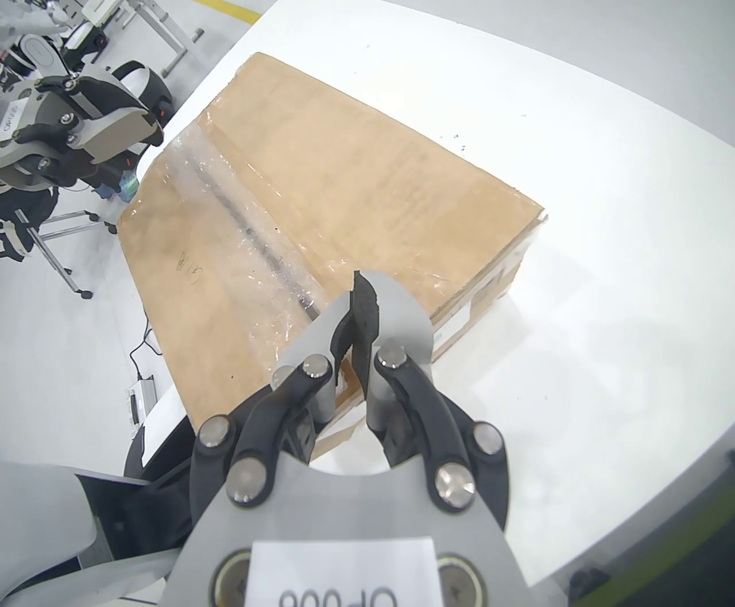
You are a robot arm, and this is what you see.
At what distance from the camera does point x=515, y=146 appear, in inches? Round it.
About 12 inches.
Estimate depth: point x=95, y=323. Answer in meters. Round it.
About 1.56 meters.
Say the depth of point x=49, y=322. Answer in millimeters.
About 1757 millimeters.
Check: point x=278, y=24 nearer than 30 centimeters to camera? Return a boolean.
False
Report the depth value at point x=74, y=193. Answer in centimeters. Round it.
About 207 centimeters.
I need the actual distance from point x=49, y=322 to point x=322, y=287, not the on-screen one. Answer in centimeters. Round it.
About 259 centimeters.
